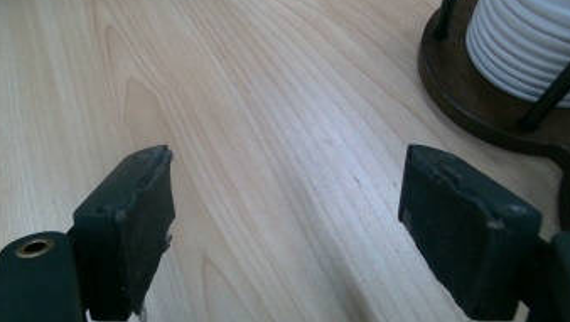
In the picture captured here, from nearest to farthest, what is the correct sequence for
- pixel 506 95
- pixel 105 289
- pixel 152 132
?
1. pixel 105 289
2. pixel 506 95
3. pixel 152 132

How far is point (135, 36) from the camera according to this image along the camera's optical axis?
24.2 centimetres

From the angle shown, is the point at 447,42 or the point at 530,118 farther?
the point at 447,42

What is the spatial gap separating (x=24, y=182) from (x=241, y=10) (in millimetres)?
171

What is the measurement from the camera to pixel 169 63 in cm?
22.8

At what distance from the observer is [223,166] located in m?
0.190

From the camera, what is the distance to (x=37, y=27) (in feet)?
0.846

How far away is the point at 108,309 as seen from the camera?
69mm

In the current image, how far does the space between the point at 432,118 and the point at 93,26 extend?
0.234 m

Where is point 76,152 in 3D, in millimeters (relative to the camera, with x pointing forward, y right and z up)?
(203, -121, 5)

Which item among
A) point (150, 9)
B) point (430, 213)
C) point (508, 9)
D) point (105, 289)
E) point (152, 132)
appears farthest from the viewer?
point (150, 9)

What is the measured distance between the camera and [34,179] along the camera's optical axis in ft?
0.647

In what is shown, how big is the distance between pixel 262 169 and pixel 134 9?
0.166 metres

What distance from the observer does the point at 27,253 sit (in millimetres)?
62

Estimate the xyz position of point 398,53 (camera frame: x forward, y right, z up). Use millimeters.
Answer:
(213, 65, 62)

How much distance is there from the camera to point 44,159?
0.203 m

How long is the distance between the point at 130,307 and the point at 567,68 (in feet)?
0.535

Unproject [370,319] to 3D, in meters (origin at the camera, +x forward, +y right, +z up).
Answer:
(0.152, 0.034, -0.064)

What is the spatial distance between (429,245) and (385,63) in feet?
0.469

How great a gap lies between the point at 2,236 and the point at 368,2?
0.826ft

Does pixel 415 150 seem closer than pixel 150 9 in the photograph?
Yes

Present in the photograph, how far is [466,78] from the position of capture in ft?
0.613

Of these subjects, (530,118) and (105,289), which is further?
(530,118)
